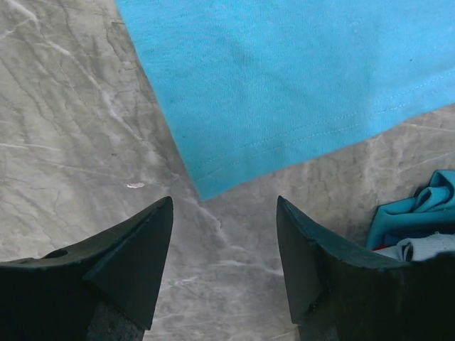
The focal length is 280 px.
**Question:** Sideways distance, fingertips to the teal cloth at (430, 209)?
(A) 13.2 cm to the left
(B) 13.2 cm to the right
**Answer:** B

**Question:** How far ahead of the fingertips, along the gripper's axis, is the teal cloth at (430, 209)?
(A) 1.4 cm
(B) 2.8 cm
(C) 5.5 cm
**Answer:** A

